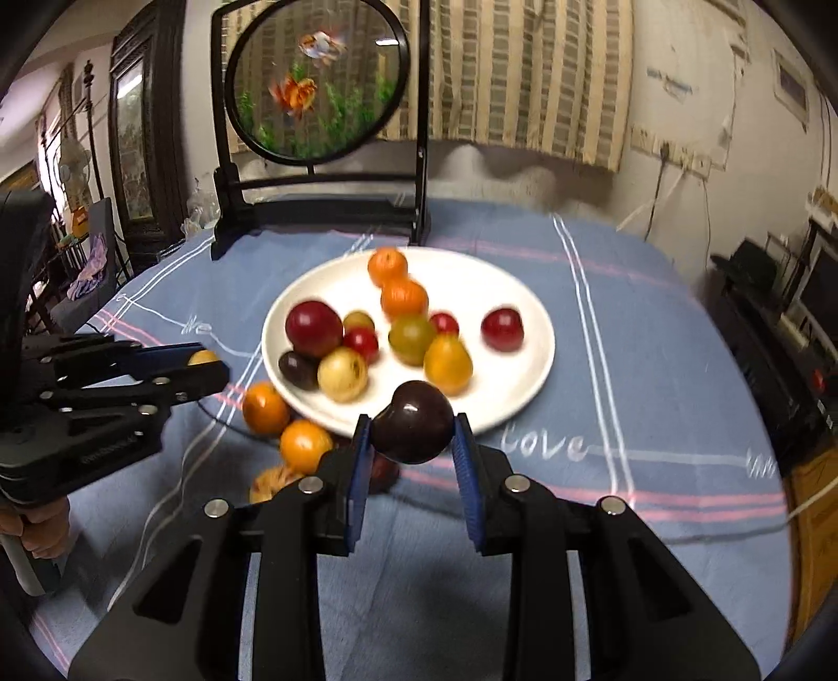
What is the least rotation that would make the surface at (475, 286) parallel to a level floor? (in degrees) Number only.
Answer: 26
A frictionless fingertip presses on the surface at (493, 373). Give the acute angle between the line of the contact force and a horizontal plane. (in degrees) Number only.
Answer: 84
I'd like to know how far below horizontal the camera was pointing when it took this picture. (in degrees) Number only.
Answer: 43
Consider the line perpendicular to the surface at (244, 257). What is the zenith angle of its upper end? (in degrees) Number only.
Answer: 0
